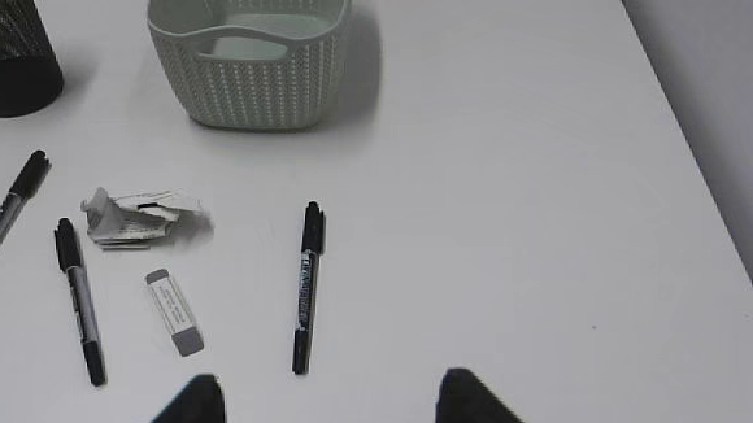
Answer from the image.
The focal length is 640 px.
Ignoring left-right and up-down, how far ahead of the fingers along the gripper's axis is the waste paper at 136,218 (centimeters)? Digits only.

32.7

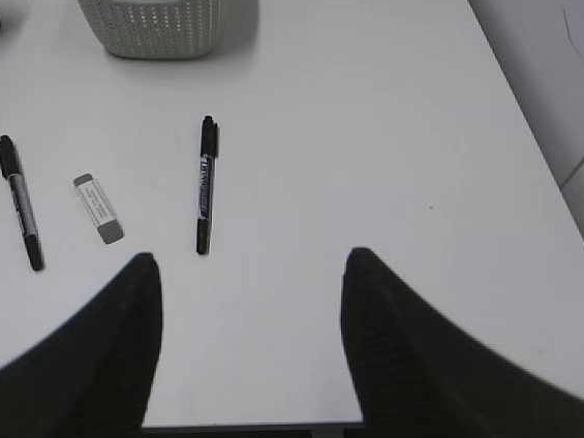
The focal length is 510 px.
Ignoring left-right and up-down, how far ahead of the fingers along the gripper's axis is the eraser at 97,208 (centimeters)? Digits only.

24.9

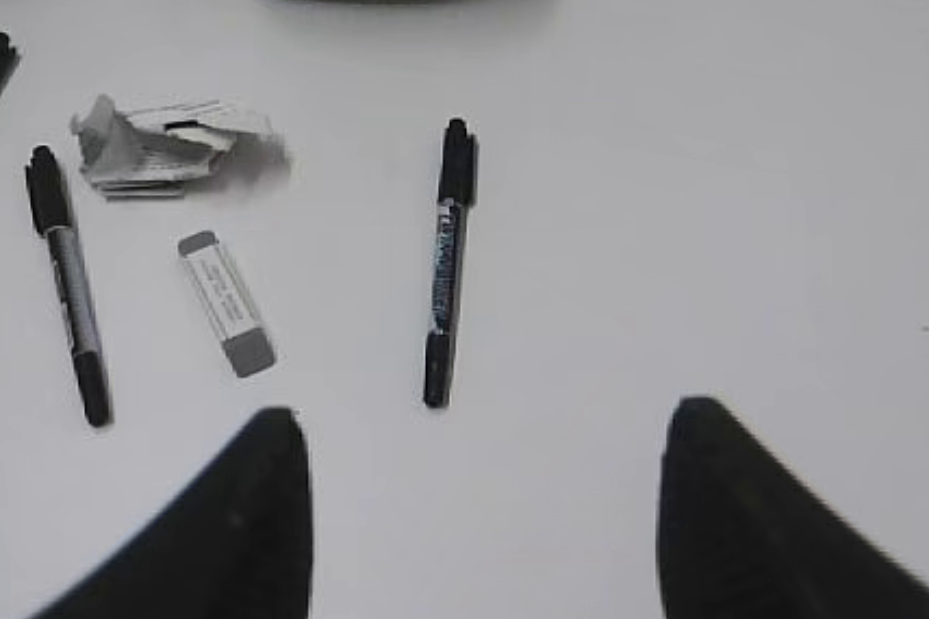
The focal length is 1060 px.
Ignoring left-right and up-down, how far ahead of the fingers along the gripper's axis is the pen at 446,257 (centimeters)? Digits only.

27.6

